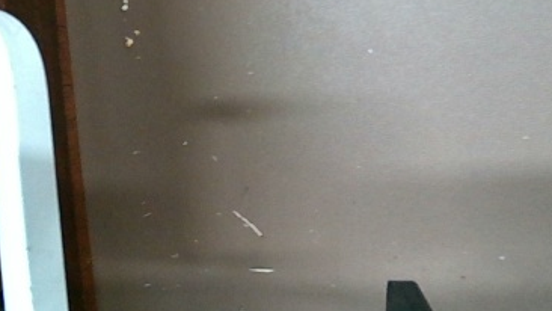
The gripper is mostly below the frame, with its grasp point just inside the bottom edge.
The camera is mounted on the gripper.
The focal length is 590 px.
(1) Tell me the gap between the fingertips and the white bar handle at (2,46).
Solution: 9.1 cm
